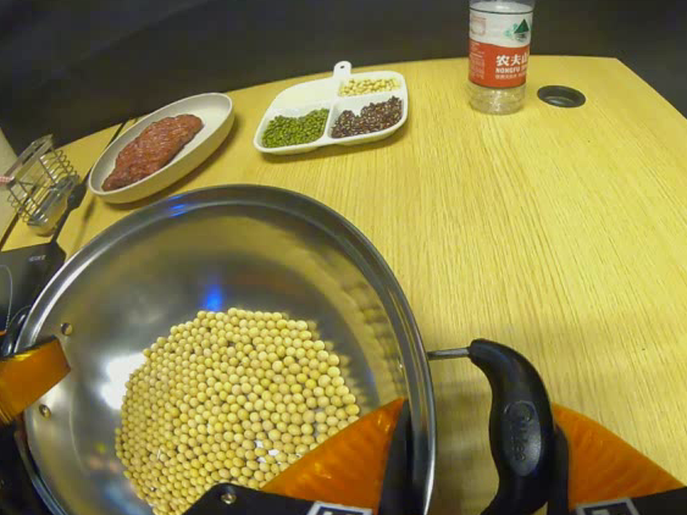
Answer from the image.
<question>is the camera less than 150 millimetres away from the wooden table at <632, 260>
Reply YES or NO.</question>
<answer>NO</answer>
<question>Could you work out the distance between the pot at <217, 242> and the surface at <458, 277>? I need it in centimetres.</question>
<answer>15.2 centimetres</answer>
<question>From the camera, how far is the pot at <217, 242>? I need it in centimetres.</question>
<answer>23.8 centimetres</answer>
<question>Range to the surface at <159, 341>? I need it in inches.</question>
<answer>9.9 inches</answer>
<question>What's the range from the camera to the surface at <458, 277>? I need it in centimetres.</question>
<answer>23.8 centimetres</answer>
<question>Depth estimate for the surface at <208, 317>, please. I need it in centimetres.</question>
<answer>25.2 centimetres</answer>
